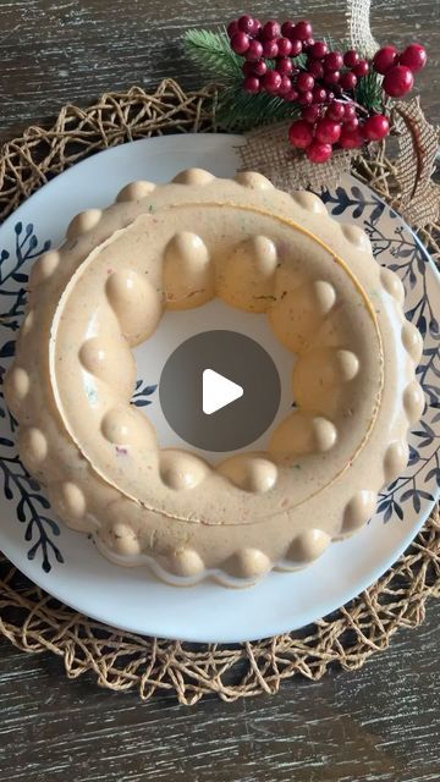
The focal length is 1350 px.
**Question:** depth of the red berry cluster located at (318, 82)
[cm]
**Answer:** Approximately 77.4 cm

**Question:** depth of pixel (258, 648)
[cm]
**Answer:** Approximately 79.5 cm

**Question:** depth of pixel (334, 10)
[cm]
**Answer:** Approximately 87.1 cm

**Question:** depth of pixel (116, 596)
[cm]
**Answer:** Approximately 77.2 cm

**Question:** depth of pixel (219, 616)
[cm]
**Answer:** Approximately 77.6 cm

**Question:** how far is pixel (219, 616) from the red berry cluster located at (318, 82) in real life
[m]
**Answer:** Approximately 0.312 m

